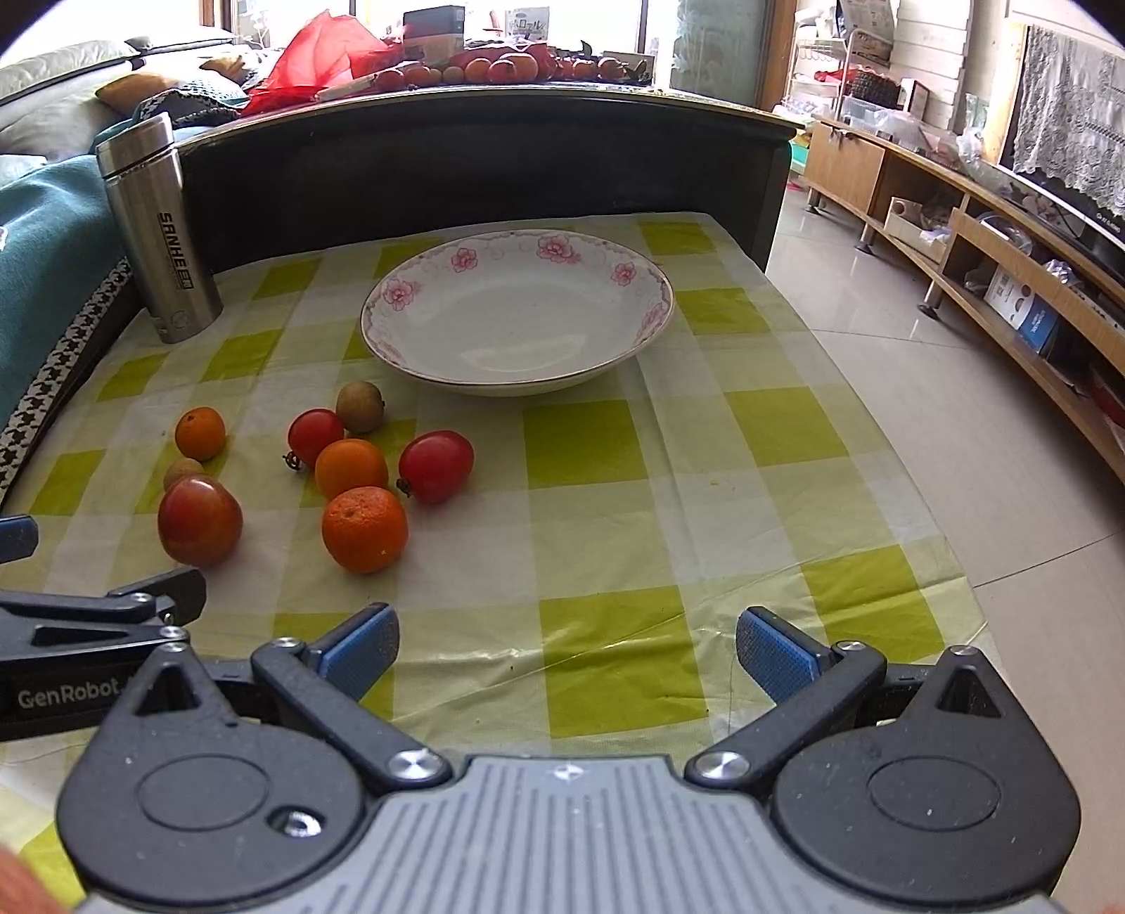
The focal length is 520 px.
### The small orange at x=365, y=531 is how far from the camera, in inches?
About 7.6 in.

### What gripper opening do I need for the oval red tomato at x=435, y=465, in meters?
I'd estimate 0.030 m.

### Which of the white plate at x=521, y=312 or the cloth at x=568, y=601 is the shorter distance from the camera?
The cloth is in front.

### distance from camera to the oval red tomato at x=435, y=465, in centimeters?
22.0 cm, roughly.

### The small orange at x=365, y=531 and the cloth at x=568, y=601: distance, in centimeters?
approx 8.4 cm

